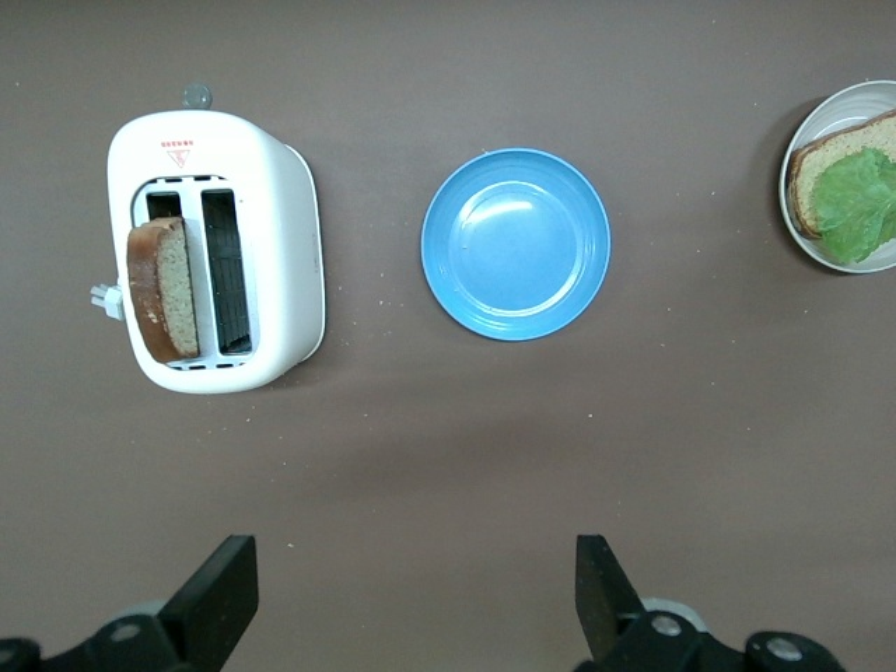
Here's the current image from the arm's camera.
Where, right or left, would the toaster be in a top-bottom flipped copy of the picture?
A) left
B) right
=> A
If this image were projected onto a see-through screen, is the toaster on the left or right for viewers behind the screen?
A) left
B) right
=> B
